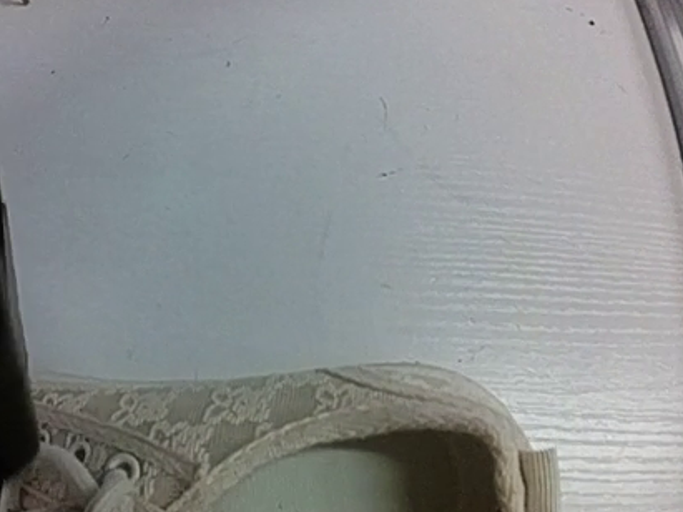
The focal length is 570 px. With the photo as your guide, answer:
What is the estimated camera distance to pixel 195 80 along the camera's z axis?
0.24m

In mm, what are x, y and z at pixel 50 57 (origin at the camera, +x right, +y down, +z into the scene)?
(-146, -104, 251)

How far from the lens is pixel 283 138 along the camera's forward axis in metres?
0.23

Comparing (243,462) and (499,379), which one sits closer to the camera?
(243,462)

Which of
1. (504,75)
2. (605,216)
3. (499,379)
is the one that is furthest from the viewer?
(504,75)

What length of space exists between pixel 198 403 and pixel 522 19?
24.8 cm

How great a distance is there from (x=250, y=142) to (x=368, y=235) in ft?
0.21

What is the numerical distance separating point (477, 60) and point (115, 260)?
187mm

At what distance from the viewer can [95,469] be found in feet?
0.40

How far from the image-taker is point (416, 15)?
0.871 ft

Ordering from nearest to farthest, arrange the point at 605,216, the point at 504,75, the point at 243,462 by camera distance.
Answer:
the point at 243,462
the point at 605,216
the point at 504,75

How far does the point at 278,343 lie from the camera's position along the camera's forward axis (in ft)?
0.66

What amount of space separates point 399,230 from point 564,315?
73 mm

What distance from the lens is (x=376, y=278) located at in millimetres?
213

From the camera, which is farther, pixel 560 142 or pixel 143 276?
pixel 560 142

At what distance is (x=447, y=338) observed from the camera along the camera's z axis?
0.674 ft

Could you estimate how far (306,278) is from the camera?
0.21m

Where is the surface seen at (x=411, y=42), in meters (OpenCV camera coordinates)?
(0.035, -0.102, 0.258)

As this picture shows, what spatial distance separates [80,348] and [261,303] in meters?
0.07

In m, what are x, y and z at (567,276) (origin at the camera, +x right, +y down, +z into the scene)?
(0.091, 0.008, 0.217)

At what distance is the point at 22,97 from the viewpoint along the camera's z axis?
0.791 feet

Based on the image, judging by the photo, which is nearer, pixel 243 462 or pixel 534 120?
pixel 243 462

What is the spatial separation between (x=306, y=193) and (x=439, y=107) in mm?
74
